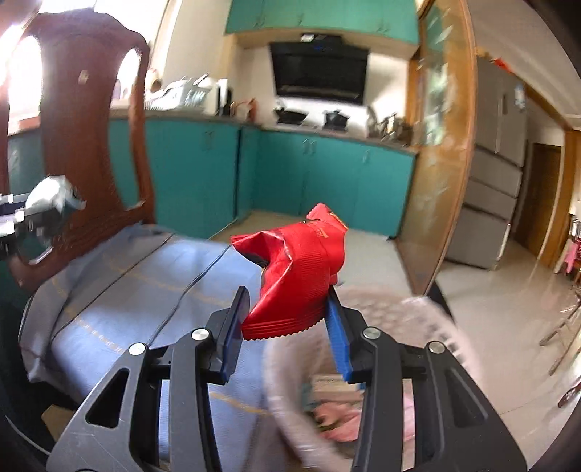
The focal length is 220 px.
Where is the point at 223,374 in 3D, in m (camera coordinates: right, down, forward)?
(-0.022, 0.048, 0.064)

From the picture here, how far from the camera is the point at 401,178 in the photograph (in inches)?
61.39

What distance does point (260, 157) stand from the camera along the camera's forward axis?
178.7cm

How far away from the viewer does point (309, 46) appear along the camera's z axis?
4.636 ft

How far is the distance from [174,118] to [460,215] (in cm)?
197.0

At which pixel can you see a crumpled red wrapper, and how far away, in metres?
[296, 279], 0.104 metres

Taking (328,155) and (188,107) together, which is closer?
(188,107)

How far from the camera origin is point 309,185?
5.836 ft

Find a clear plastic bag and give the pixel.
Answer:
(50, 196)

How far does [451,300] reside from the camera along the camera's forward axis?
41.90 inches

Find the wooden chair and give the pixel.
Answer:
(90, 127)

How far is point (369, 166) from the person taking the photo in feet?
5.248

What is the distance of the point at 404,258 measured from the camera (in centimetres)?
144.7

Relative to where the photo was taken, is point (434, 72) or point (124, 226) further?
point (434, 72)

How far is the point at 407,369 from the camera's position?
0.200 feet

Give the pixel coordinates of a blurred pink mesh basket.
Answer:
[435,320]

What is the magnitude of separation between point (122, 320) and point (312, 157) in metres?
1.679

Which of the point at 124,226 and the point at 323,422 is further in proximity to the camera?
the point at 124,226

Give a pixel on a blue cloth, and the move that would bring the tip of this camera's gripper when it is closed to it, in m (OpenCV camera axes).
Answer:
[138,309], offset (-0.239, 0.080, 0.153)

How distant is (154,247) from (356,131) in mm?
2045

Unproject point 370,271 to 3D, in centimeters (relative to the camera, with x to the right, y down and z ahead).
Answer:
(52.0, 22.3, 132.6)

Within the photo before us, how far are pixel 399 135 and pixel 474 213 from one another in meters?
0.957
